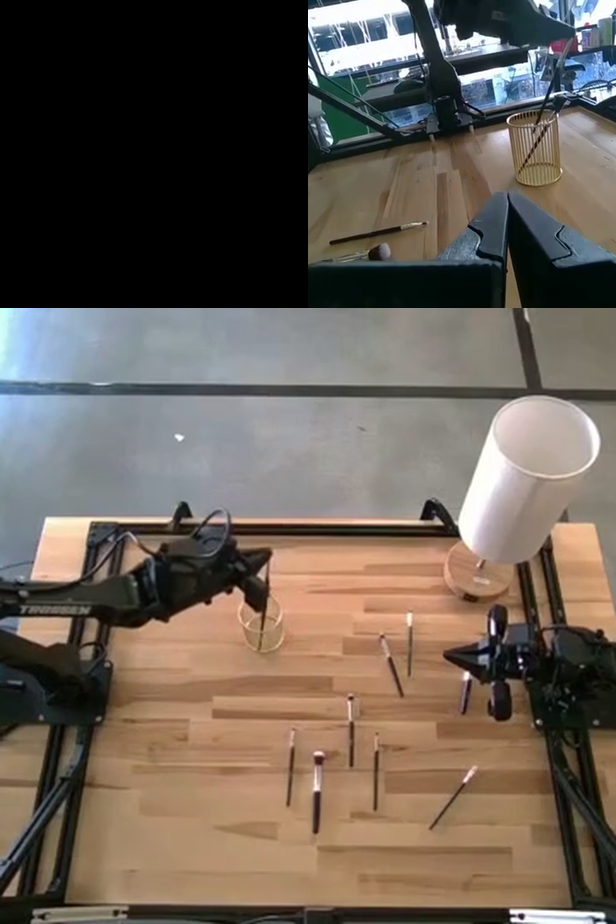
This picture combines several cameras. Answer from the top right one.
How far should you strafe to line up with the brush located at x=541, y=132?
74 millimetres to the right.

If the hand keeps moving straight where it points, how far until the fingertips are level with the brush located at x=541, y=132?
295 millimetres.

